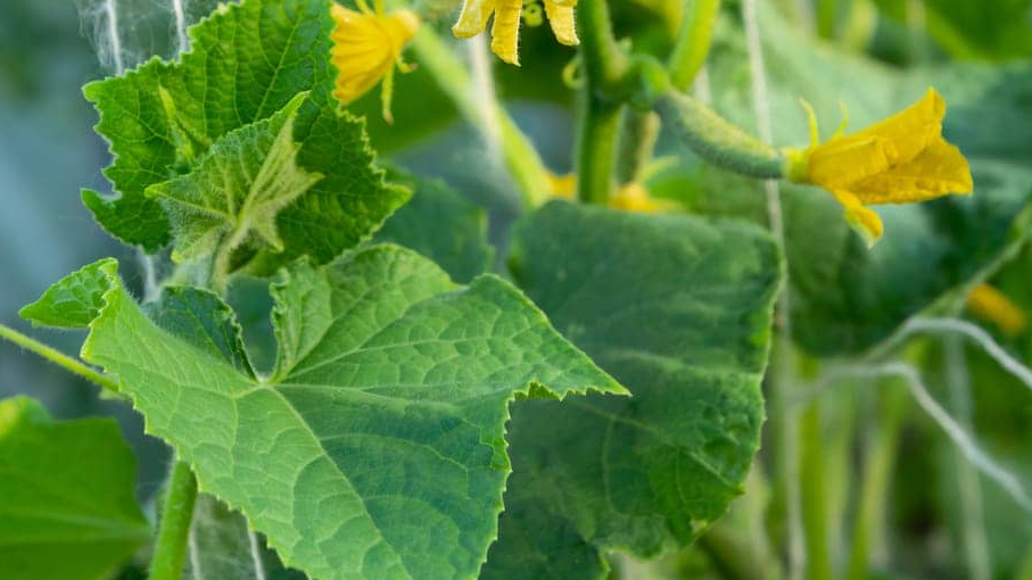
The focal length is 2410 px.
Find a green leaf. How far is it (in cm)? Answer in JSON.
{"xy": [358, 421], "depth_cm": 48.6}
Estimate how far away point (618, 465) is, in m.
0.562
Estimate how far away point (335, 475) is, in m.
0.471
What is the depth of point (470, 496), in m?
0.460
